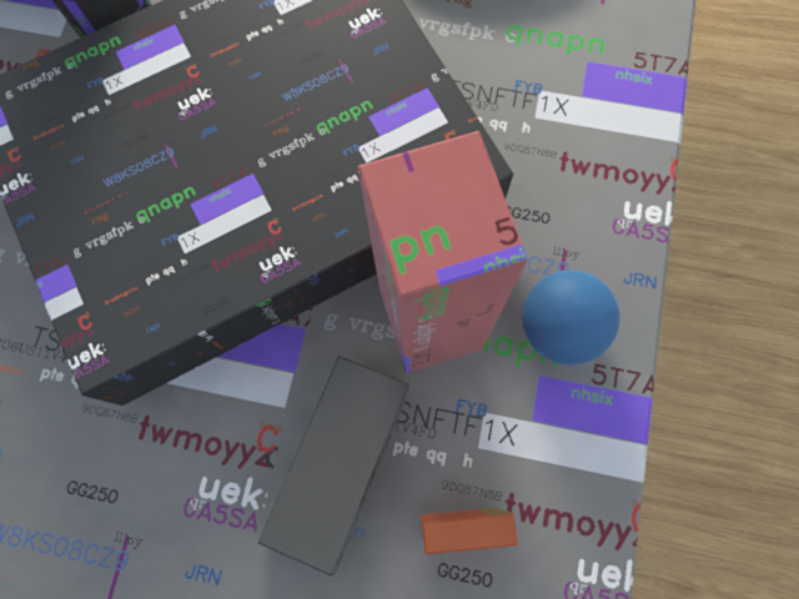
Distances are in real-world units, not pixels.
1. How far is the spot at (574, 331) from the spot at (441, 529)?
around 4 inches
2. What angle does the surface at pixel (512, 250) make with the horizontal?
around 0°
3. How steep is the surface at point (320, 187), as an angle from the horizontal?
around 0°
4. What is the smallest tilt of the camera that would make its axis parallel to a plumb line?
around 15°
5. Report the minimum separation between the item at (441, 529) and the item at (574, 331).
around 3 inches
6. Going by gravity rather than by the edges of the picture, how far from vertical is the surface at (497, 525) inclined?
around 90°
